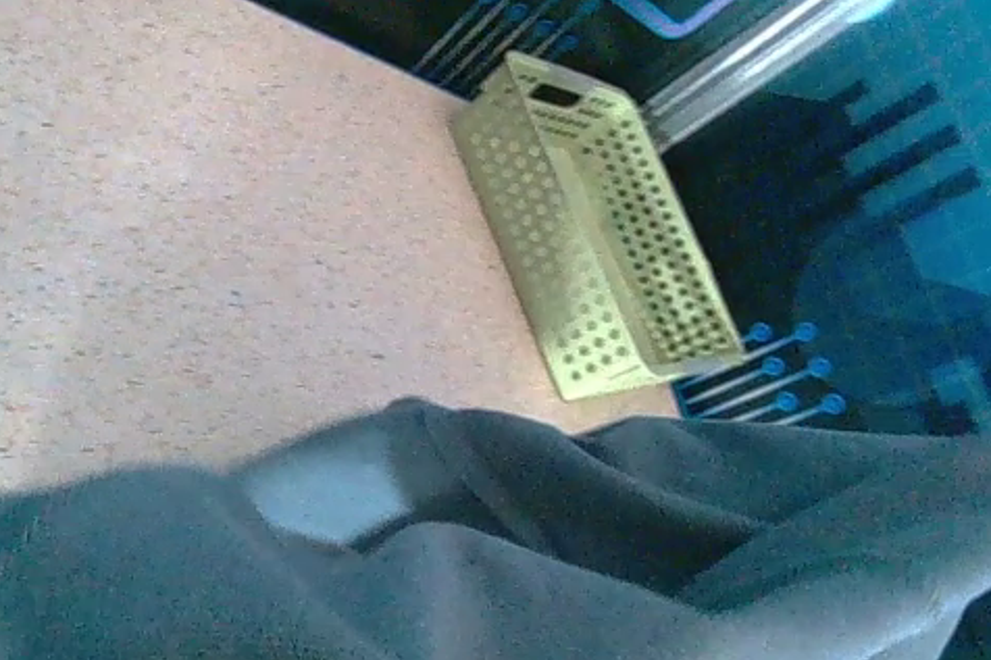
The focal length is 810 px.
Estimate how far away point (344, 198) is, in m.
0.581
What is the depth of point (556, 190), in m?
0.640
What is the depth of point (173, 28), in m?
0.528
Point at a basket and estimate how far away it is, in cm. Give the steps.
Location: (600, 282)
Endpoints: (515, 53), (656, 382)
Size in pixels = √((656 − 515)² + (382 − 53)²) = 358 px
Actual size ≈ 29.7 cm
Depth = focal length × actual size / size in pixels = 810 × 29.7 / 358 = 67.2 cm
